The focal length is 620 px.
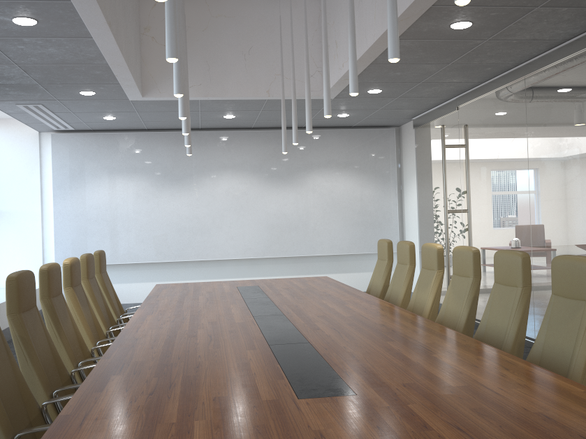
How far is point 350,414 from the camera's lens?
2.49 meters

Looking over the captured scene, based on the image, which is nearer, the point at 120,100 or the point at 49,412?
the point at 49,412

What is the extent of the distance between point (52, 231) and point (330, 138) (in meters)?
5.58

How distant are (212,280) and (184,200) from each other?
5.39 feet

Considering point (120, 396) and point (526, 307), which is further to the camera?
point (526, 307)

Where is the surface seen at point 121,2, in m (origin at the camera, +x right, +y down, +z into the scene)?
(-1.84, -2.33, 6.60)

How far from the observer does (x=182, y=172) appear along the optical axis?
1175 cm

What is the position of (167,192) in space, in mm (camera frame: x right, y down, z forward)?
(-2385, -517, 11709)

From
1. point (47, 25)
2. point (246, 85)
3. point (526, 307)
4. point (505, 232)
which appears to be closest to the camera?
point (526, 307)

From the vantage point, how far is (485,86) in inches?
340

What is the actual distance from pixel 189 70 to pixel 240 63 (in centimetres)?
74

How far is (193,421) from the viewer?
2466 mm

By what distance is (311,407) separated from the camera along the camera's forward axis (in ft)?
8.54

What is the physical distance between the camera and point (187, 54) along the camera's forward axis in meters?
8.82

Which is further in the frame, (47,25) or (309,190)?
(309,190)

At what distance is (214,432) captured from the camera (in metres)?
2.33

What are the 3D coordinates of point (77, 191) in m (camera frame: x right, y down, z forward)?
(-4.00, -0.52, 11.47)

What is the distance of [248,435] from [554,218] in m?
5.83

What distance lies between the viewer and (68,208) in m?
11.4

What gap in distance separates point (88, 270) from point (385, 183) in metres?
7.31

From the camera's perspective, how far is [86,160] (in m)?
11.5

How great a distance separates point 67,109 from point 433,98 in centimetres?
568

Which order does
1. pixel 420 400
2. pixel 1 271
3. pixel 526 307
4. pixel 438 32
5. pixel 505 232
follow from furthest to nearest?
1. pixel 1 271
2. pixel 505 232
3. pixel 438 32
4. pixel 526 307
5. pixel 420 400
